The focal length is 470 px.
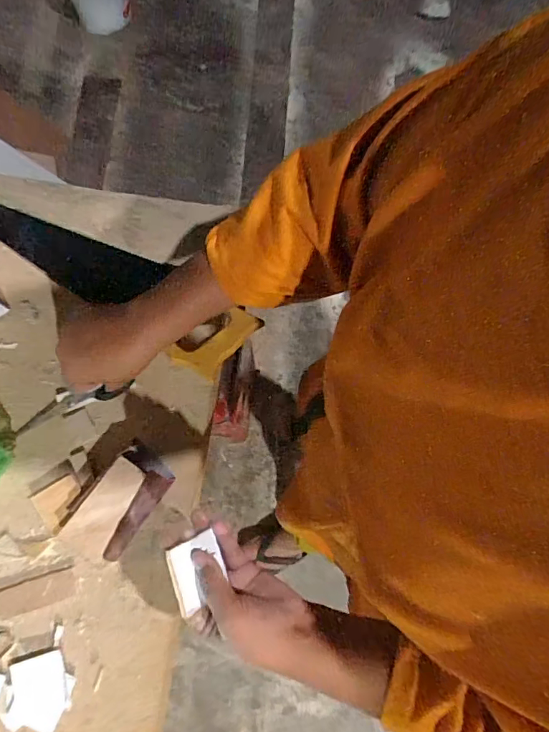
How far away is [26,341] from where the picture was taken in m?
0.571

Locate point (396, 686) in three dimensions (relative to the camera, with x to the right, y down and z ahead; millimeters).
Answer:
(94, 246, 364)

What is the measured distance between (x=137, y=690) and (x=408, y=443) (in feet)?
1.321

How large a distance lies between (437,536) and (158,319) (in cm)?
30.4

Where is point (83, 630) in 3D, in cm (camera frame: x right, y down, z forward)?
(-19.9, 27.5, 49.1)

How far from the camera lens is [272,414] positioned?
1409 millimetres

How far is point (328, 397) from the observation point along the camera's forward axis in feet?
1.371

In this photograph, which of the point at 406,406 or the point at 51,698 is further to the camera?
the point at 51,698

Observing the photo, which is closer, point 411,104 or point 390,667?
point 411,104

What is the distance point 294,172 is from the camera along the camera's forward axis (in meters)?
0.417

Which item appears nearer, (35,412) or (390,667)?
(390,667)

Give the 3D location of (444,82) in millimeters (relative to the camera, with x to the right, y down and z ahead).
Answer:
(111, -186, 311)

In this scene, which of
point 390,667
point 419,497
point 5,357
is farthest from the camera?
point 5,357

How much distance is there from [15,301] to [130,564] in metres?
0.344

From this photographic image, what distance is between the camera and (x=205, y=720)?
1.229 metres

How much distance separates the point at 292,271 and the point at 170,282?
0.116m

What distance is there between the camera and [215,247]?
434 mm

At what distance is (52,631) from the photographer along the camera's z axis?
1.611 ft

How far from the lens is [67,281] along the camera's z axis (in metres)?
0.594

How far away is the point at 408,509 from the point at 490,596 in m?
0.066

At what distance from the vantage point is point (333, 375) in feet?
1.317

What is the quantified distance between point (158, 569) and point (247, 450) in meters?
0.853

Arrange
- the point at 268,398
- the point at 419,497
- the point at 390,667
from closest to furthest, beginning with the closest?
the point at 419,497, the point at 390,667, the point at 268,398
